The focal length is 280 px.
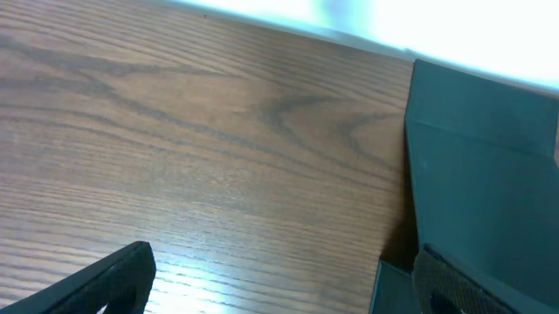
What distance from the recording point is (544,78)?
14.50 inches

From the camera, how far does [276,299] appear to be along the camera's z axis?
0.981 feet

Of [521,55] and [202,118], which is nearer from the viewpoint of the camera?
[202,118]

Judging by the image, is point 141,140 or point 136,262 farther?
point 141,140

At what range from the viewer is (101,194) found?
29.0 cm

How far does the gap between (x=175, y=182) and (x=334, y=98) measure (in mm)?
200

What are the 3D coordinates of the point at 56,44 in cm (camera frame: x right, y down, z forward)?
(-24.0, -12.0, 29.9)

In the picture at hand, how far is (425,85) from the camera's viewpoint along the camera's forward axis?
34.3 cm

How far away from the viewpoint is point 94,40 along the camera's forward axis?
304 mm

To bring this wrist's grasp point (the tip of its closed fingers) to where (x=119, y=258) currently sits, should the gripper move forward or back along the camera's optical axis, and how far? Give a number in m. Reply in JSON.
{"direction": "back", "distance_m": 0.017}

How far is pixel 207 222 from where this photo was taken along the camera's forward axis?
299 mm

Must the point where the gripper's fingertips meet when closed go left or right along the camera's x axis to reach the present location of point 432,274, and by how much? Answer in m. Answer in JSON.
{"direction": "right", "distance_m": 0.046}

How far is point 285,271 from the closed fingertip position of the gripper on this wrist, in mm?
226

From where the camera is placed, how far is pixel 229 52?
1.051 ft

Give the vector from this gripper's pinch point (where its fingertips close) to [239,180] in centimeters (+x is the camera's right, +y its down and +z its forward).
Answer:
(-4.4, -0.8, 21.2)

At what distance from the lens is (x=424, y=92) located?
0.341m

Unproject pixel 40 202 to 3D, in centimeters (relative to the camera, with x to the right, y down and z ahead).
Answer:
(-24.2, 4.6, 28.2)

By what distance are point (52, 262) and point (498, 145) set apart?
0.508 m

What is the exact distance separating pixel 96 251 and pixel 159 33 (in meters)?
0.240

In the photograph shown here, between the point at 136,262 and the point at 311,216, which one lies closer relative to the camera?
the point at 136,262

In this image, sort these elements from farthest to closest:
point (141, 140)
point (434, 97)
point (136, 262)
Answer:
point (434, 97)
point (141, 140)
point (136, 262)

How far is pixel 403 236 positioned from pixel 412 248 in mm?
17

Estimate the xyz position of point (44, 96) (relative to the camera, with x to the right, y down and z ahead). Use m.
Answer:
(-0.247, -0.064, 0.293)

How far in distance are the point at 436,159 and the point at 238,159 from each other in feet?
0.709

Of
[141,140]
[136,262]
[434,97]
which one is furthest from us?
[434,97]

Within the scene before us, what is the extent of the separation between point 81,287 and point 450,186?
0.318m

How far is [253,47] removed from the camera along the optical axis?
12.76 inches
